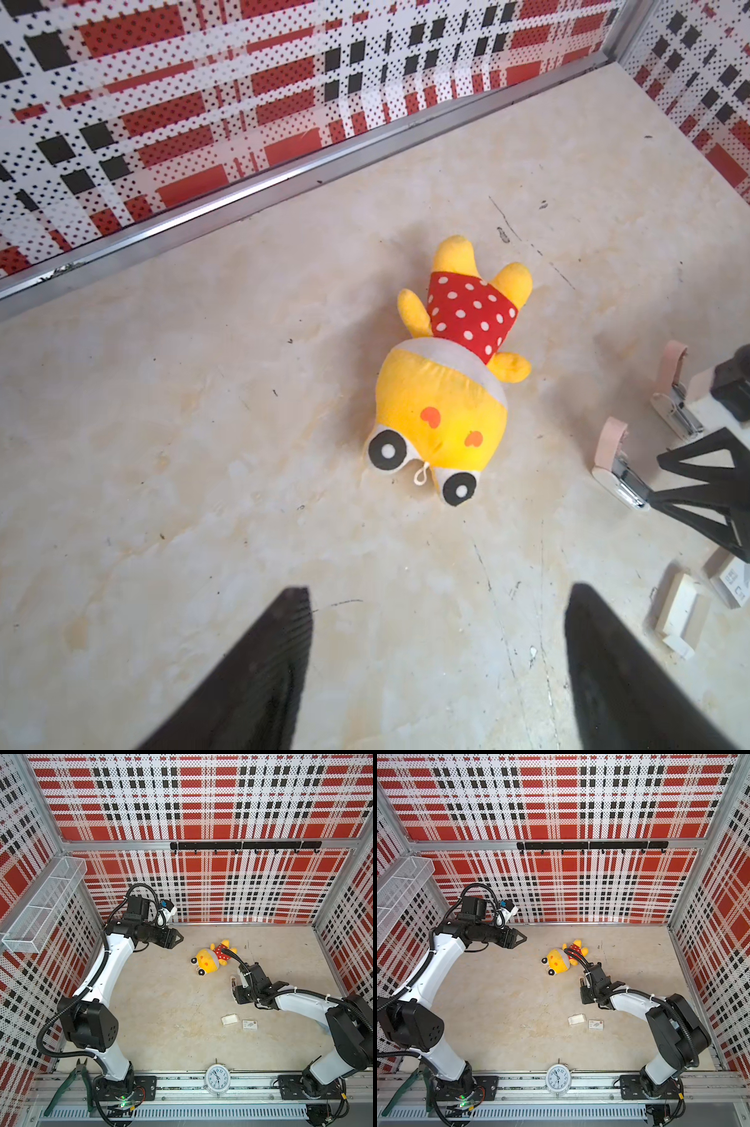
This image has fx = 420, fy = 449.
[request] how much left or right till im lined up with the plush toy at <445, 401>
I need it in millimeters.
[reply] Right by 10 millimeters.
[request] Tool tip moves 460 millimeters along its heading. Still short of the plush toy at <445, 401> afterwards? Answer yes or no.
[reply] No.
